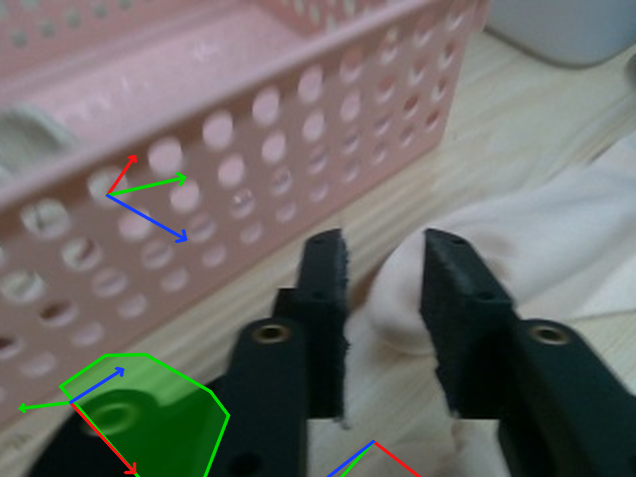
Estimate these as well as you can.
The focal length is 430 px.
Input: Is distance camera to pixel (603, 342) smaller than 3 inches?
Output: no
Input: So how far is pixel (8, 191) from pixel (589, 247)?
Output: It comes to 7.3 inches.
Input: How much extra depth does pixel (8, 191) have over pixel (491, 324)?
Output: My estimate is 0.9 inches.
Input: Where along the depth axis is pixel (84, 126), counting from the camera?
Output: 9.2 inches.
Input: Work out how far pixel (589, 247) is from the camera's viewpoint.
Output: Roughly 6.4 inches.
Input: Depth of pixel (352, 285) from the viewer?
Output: I'd estimate 6.5 inches.
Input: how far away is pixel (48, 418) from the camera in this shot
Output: About 5.8 inches.
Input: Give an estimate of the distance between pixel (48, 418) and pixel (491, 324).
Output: Approximately 5.8 inches.
